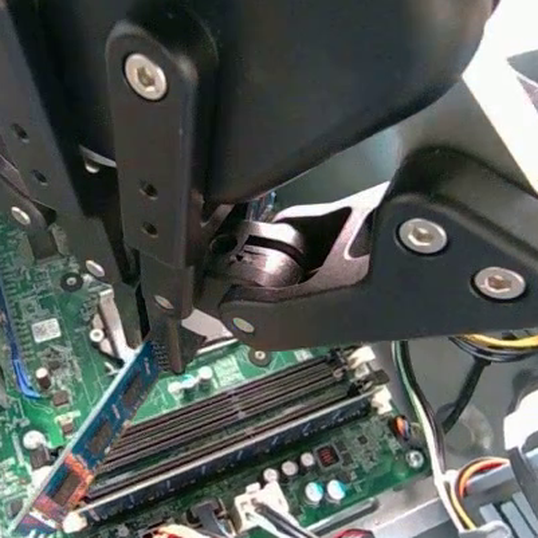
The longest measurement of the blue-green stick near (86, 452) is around 0.060 m.
